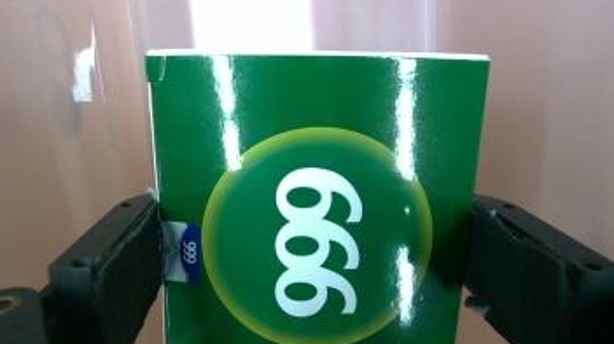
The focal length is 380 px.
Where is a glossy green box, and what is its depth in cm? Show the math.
Position in the image: (315, 145)
Edge pixels: (187, 222), (467, 225)
Span in the image = sqrt((467 - 187)**2 + (225 - 222)**2) = 280 px
True span ~ 6.2 cm
Distance = focal length * true span / span in the image = 380 * 6.2 / 280 = 8.4 cm
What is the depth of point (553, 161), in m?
0.191
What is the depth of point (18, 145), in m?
0.195
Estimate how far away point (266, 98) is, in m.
0.079
